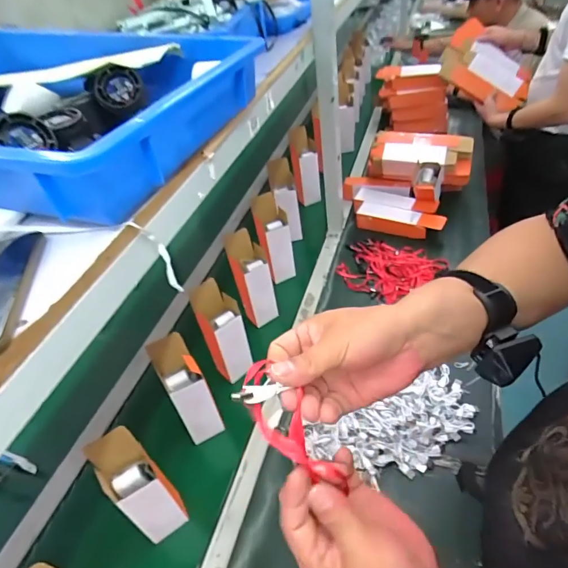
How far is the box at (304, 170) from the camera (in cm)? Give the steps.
Opposite edges: (298, 125), (313, 204)
Physical size ≈ 26.4 cm
Size in the image = sqrt((313 - 298)^2 + (204 - 125)^2) = 80 px
Focal length ≈ 410 px
Depth = focal length * physical size / size in the image = 410 * 26.4 / 80 = 135.3 cm
